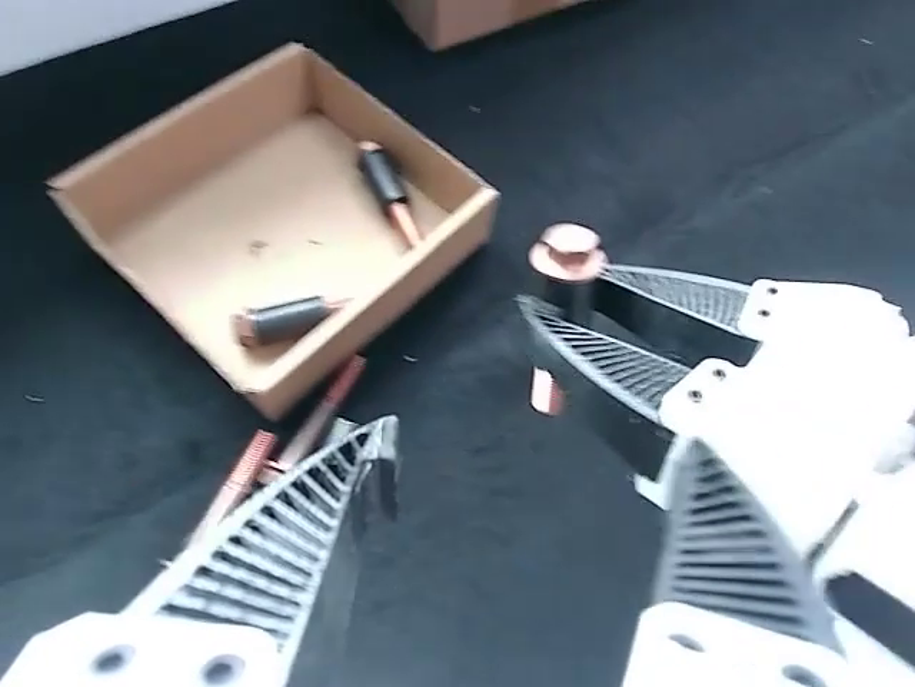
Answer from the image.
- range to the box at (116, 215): 33.3 cm
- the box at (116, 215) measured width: 15.3 cm
